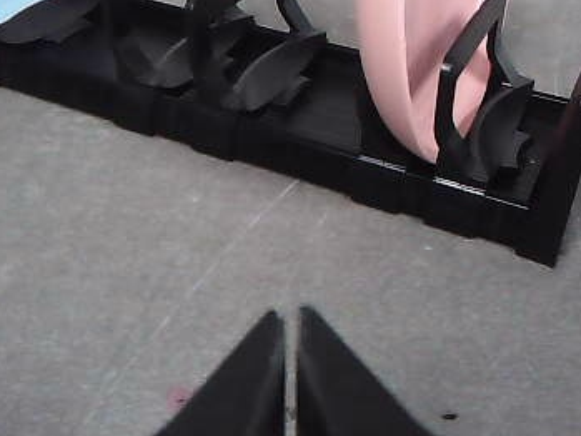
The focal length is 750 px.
The offset in depth of pixel column 536, row 187 relative to pixel column 207, row 371 is 0.048 m.
Depth comparison of pixel column 337, row 67 and pixel column 420, row 128: the farther is pixel column 337, row 67.
The real-world distance between pixel column 337, row 67 and pixel column 420, row 128 is approximately 0.142 m.
Of pixel column 558, row 80 and pixel column 340, row 317, the more distant from the viewpoint is pixel column 558, row 80.
